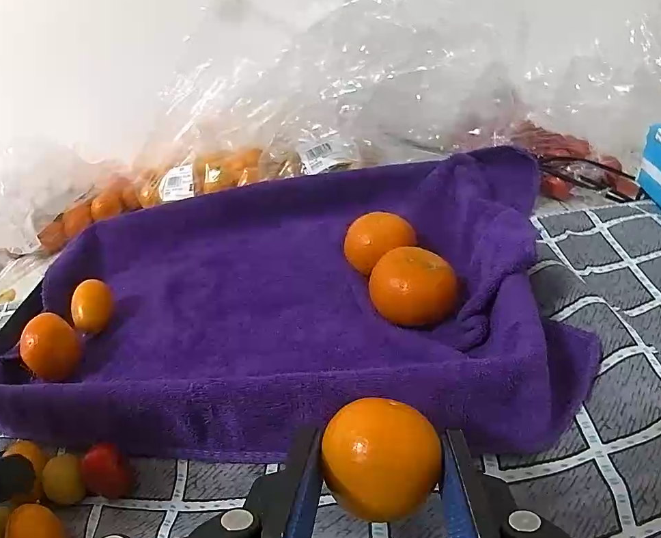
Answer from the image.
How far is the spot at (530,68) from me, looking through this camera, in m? roughly 0.394 meters
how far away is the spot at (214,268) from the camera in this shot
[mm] roughly 290 millimeters
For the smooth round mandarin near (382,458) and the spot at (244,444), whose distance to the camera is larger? the spot at (244,444)
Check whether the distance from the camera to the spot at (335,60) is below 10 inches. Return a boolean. false
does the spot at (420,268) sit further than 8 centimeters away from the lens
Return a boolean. true
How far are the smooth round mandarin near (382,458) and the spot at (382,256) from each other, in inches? roughly 4.9 inches
